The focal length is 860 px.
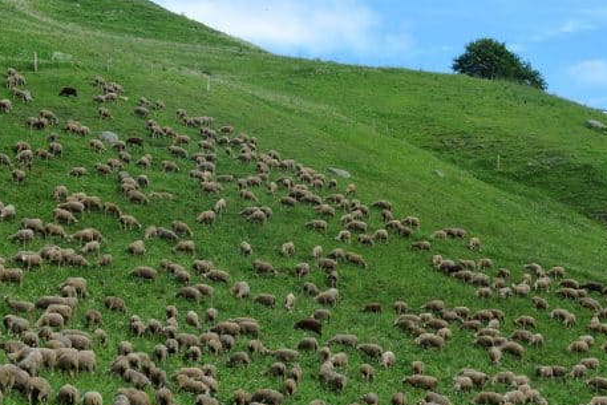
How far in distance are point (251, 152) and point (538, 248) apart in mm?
16319

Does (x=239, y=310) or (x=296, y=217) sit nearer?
(x=239, y=310)

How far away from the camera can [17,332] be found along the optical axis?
2266 cm

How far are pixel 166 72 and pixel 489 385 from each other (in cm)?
4598

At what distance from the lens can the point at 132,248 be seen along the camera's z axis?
32204 millimetres

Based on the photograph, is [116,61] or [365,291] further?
[116,61]

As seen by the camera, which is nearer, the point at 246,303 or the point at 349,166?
the point at 246,303

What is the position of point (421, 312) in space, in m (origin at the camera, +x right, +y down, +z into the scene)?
(4.51, 4.21, 33.47)

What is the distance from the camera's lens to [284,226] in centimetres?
3957

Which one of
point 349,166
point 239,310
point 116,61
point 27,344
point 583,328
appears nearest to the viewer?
point 27,344

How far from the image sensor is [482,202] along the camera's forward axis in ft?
180

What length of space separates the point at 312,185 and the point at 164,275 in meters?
16.9

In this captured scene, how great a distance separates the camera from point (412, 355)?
29178mm

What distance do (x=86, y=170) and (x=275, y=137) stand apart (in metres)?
17.3

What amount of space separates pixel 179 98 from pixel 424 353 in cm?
3176

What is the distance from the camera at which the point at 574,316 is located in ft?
118

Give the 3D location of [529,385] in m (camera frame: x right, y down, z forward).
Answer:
(7.10, 5.76, 27.78)

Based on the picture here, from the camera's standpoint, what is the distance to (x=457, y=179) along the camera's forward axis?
5930cm

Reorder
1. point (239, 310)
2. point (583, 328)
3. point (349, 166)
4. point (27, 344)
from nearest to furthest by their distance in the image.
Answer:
point (27, 344)
point (239, 310)
point (583, 328)
point (349, 166)

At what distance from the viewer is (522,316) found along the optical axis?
3462cm

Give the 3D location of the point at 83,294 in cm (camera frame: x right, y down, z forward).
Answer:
(-704, 293, 2733)

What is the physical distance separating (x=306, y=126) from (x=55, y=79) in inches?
715

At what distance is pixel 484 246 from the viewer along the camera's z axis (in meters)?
43.9
